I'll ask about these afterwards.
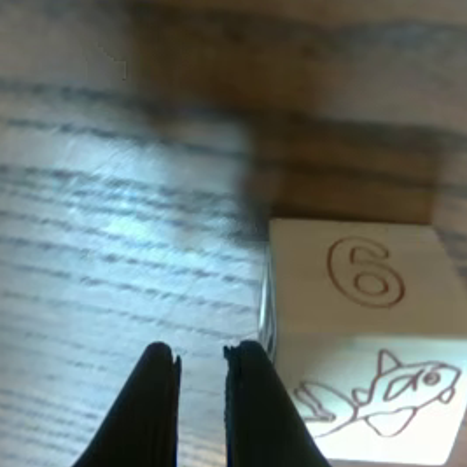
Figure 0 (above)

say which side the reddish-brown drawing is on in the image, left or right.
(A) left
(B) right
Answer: (B)
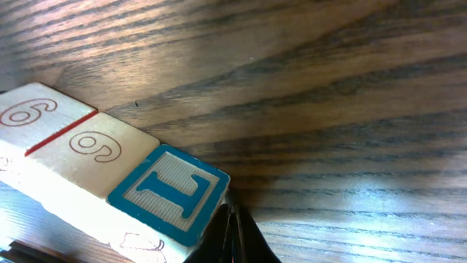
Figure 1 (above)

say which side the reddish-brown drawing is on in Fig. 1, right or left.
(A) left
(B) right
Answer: (A)
